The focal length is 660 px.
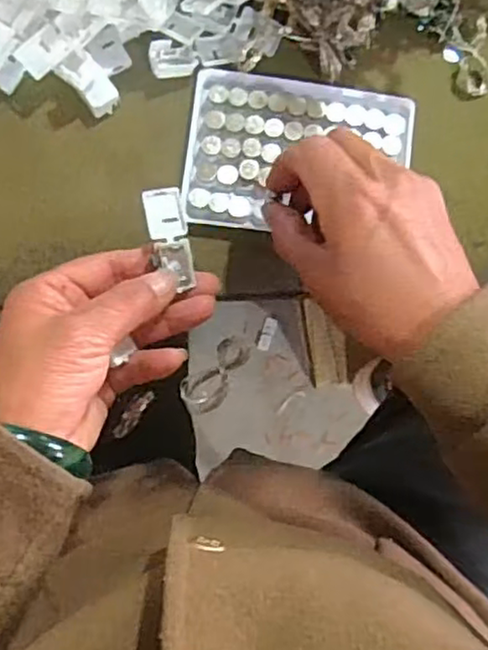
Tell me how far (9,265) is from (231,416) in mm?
719

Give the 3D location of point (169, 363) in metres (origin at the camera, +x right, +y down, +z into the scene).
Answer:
(-0.036, 0.019, 0.321)

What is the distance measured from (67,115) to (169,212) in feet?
0.329

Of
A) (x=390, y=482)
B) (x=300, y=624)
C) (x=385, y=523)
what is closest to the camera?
(x=300, y=624)

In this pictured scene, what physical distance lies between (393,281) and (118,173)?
0.175m

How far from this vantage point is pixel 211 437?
1.056 meters

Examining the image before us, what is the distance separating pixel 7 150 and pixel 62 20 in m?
0.079

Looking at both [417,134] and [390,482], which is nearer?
[417,134]

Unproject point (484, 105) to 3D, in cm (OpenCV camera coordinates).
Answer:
(14.5, -13.3, 40.6)

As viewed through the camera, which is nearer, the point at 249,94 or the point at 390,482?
the point at 249,94

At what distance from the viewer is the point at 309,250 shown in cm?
32.3

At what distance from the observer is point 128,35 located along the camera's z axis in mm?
384

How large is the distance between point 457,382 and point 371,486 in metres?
0.249

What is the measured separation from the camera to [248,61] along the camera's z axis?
387 millimetres

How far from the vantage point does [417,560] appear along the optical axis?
420mm

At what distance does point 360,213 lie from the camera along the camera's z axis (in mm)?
292

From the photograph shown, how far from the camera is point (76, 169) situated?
0.379m

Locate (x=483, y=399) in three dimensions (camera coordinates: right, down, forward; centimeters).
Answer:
(10.0, 3.1, 28.2)

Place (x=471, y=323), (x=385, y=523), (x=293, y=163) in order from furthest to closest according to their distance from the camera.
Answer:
(x=385, y=523)
(x=293, y=163)
(x=471, y=323)

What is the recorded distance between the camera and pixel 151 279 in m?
0.323

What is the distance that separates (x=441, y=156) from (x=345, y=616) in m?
0.277

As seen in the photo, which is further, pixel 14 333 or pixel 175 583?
pixel 14 333

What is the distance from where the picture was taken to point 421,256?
0.293 metres
